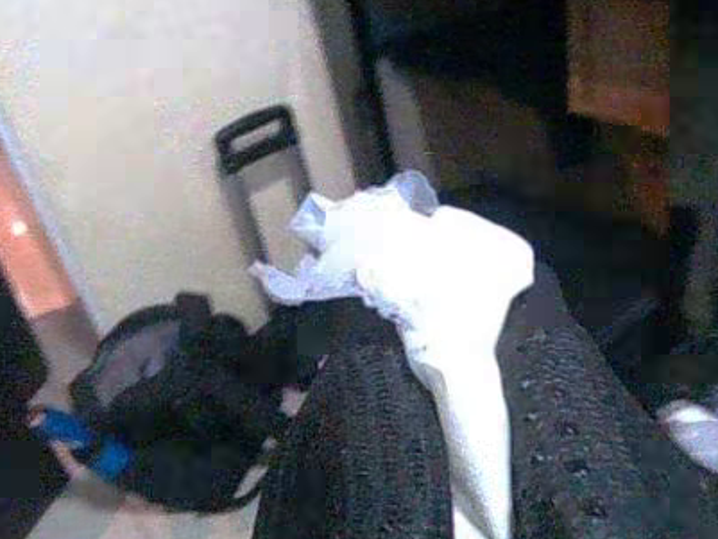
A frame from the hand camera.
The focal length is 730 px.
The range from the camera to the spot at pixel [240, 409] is 95 centimeters.
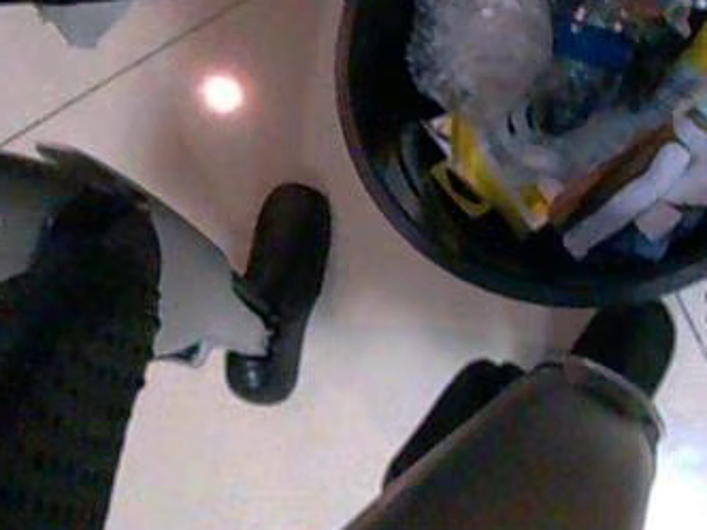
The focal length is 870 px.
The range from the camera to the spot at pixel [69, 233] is 38 centimeters.
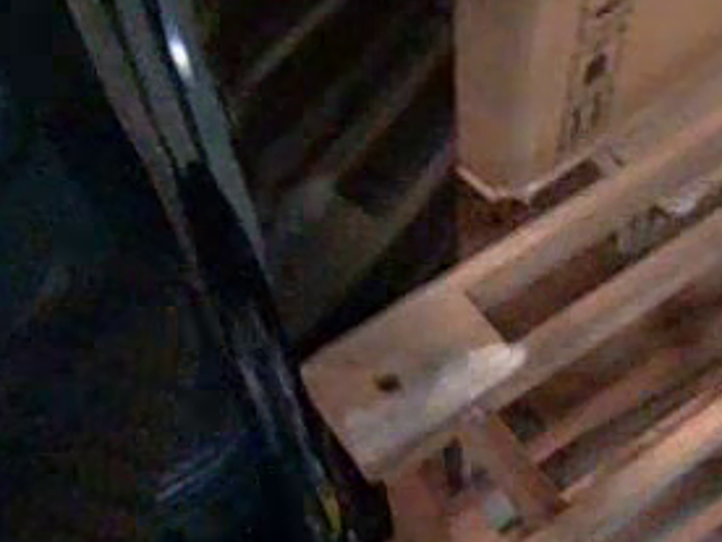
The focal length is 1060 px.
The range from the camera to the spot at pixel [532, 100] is 30 centimeters.
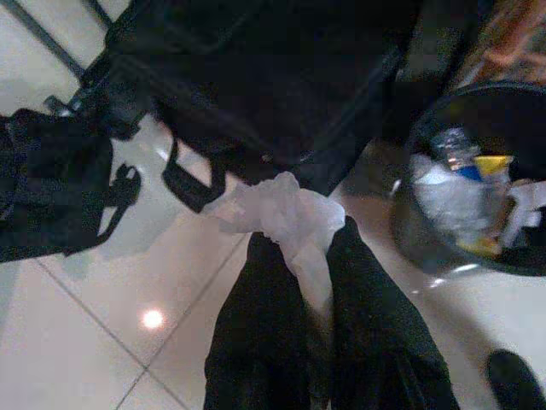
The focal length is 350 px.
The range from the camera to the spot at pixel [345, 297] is 6 centimeters.
